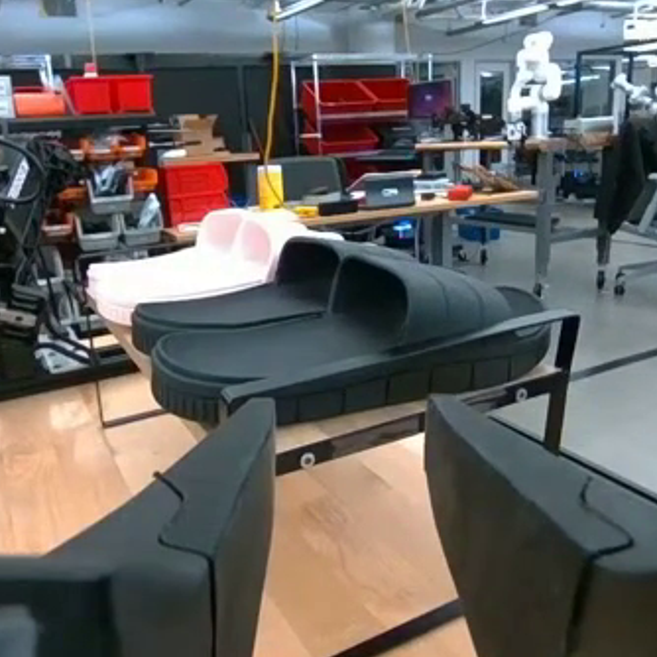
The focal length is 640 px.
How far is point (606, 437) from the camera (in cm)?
226.3
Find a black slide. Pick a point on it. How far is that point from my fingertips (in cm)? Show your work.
Where the fingertips would meet: pixel (348, 423), depth ≈ 10.9 cm
Black slide: pixel (421, 331), depth ≈ 28.5 cm
Ahead = object depth - fingertip depth = 28.5 - 10.9 = 17.6 cm
Right of the fingertips ≈ 5.0 cm
Down from the fingertips ≈ -1.1 cm
Total distance = √(ahead² + right² + down²) = √(17.6² + 5.0² + (-1.1)²) = 18.3 cm
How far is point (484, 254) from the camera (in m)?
4.736
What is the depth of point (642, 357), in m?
2.928
